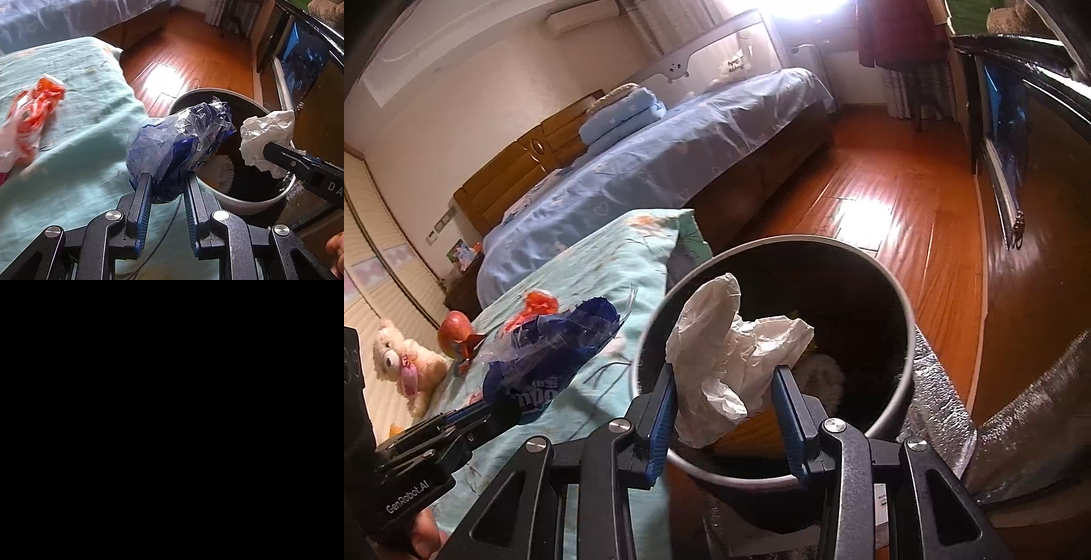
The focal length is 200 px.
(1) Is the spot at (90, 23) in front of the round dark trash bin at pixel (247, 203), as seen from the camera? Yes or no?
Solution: no
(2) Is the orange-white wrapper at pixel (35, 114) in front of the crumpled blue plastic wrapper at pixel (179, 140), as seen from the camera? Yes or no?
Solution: no
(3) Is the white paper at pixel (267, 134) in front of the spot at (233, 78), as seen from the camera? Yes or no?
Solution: yes
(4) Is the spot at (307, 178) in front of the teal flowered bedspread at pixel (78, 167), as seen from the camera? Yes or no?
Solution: yes
